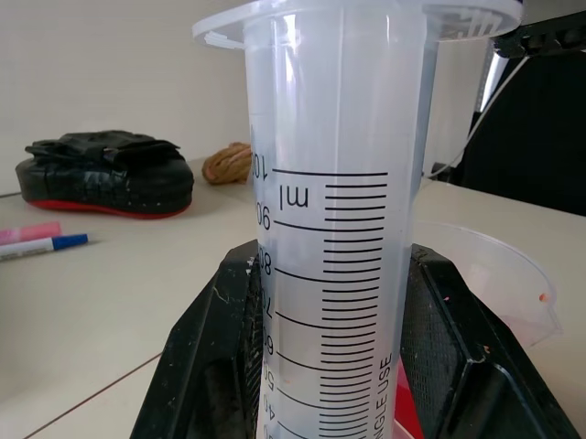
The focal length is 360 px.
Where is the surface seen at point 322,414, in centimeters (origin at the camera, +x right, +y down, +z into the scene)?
(0.7, 4.6, 8.5)

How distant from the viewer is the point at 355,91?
64 mm

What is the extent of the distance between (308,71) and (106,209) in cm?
44.1

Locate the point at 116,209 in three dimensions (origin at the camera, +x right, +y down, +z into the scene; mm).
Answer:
(-212, -16, 438)

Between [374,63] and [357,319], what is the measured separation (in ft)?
0.166

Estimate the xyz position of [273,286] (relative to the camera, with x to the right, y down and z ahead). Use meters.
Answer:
(-0.004, 0.014, 0.081)

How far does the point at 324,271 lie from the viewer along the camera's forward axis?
0.073 m

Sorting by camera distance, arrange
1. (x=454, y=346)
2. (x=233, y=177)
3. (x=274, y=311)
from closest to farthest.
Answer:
(x=454, y=346), (x=274, y=311), (x=233, y=177)

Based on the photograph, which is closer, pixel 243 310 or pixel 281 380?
pixel 243 310

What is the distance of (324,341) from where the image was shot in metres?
0.079

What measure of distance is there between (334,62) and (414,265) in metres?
0.045

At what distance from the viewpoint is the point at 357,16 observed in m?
0.061

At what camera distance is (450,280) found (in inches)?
2.83

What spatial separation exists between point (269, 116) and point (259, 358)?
0.178ft

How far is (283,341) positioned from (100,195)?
41.8cm

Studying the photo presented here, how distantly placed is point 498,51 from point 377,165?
6.8 cm

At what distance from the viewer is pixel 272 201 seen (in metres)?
0.074

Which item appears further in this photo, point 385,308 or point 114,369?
point 114,369

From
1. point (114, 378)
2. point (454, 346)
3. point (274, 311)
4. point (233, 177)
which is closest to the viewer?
point (454, 346)

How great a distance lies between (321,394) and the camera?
84 millimetres

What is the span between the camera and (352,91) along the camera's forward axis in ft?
0.210

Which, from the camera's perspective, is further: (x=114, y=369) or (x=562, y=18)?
(x=114, y=369)

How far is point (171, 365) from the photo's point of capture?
61mm
